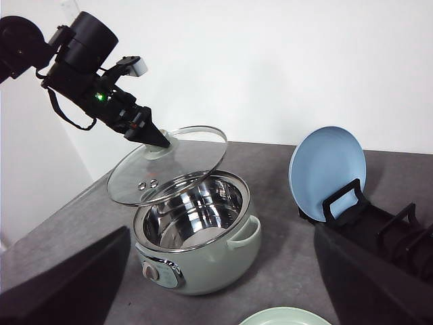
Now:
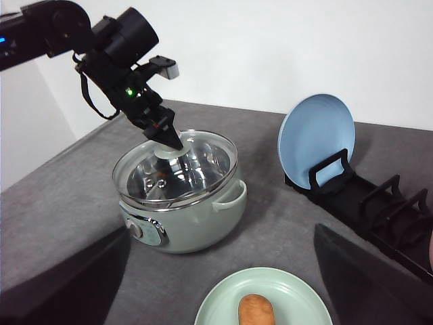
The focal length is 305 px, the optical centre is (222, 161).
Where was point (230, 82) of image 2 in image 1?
[238, 118]
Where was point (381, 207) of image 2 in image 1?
[400, 237]
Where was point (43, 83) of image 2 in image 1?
[61, 129]
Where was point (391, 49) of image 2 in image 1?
[393, 79]
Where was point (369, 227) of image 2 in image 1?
[389, 259]
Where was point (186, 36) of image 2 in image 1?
[194, 78]
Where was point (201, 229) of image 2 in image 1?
[218, 269]
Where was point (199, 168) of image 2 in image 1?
[212, 204]
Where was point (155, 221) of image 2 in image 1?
[171, 262]
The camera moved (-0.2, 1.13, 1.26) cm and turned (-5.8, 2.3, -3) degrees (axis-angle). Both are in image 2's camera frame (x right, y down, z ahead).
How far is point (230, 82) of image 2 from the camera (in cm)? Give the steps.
Same point in image 1: (238, 118)
Lens distortion: small
Corrected for the turn = (238, 118) rotated by (5.8, -2.3, 3) degrees = (229, 87)
Disparity in y = 87 - 82 = 5 px, too small to triangulate
Estimated depth ≈ 99.8 cm
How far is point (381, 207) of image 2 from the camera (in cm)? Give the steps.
Same point in image 1: (400, 237)
Lens distortion: small
Corrected for the turn = (400, 237) rotated by (5.8, -2.3, 3) degrees = (377, 212)
Disparity in y = 212 - 207 = 5 px, too small to triangulate
Estimated depth ≈ 58.5 cm
